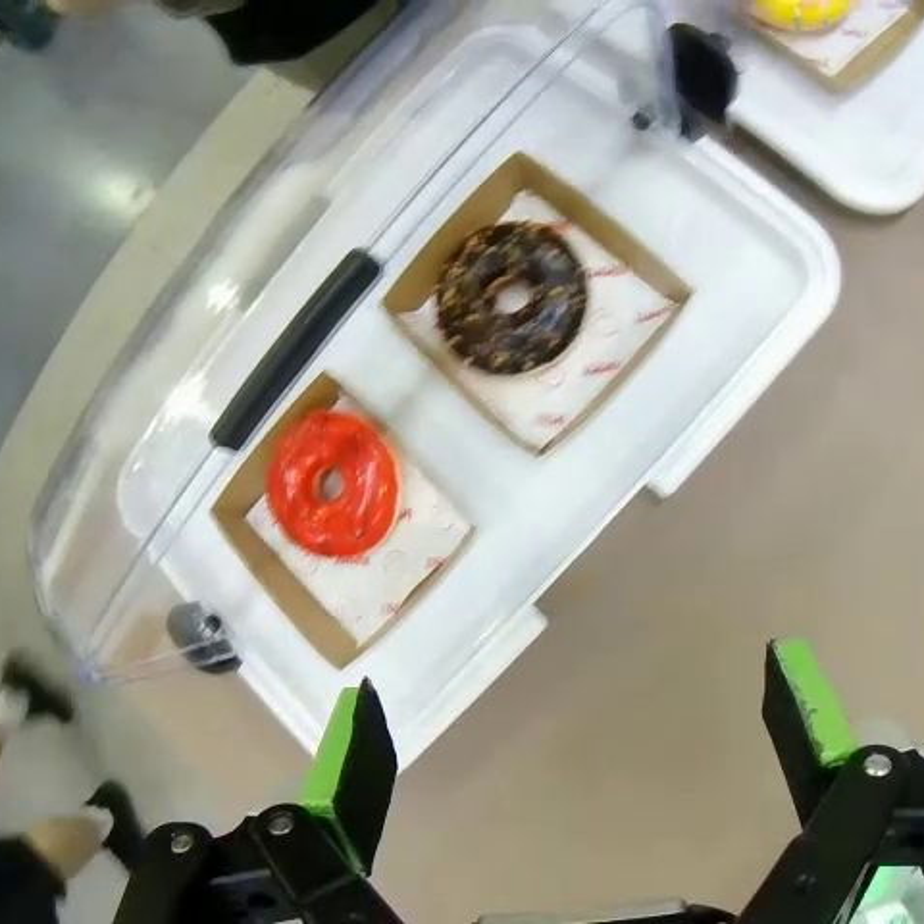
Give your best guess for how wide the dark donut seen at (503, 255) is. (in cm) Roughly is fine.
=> About 9 centimeters, judging by the image.
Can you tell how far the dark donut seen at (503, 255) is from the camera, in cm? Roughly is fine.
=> Maybe 40 centimeters.
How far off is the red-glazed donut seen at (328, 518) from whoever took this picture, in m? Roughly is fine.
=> It's roughly 0.41 meters from the lens.
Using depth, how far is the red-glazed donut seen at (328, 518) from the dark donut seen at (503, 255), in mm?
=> Roughly 189 millimeters.
